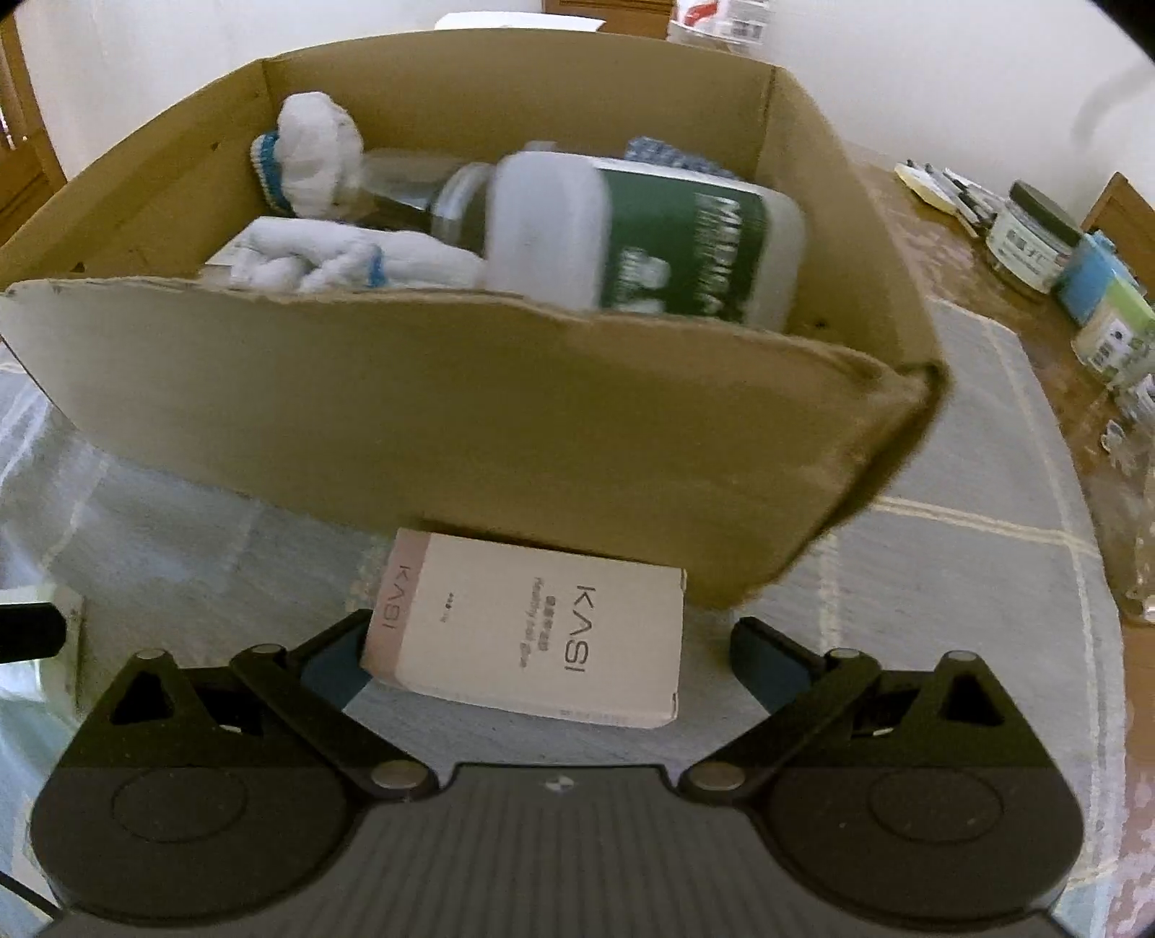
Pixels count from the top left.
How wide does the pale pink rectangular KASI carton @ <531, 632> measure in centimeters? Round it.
4 cm
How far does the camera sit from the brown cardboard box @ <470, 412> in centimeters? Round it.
9 cm
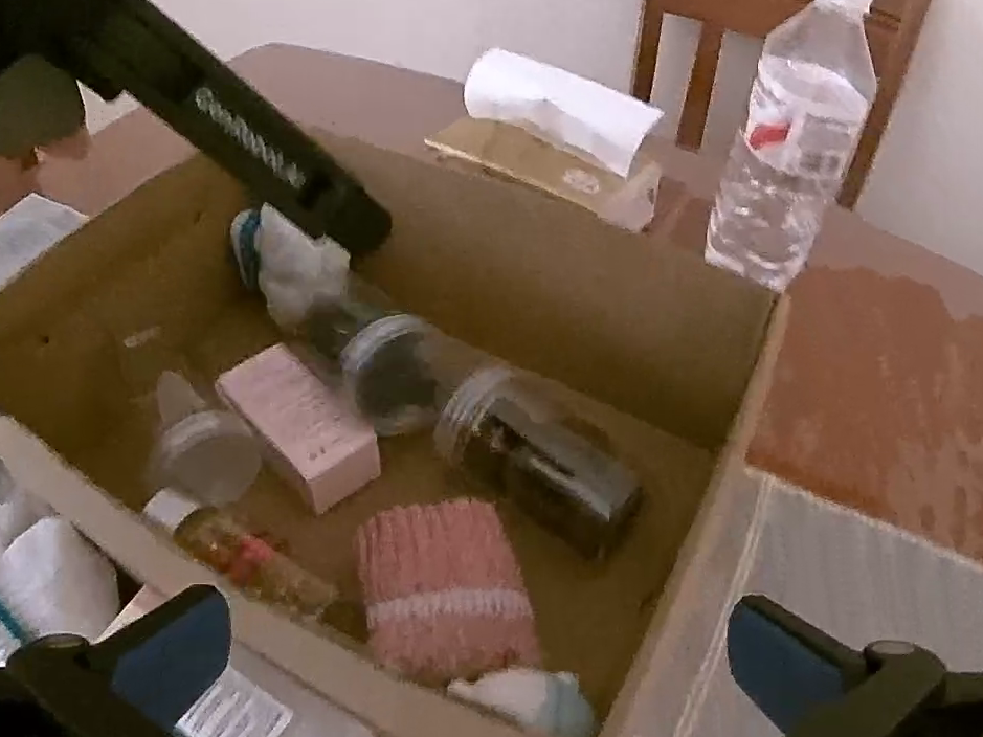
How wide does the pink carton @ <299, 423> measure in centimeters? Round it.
4 cm
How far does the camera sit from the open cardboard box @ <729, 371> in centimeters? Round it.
34 cm
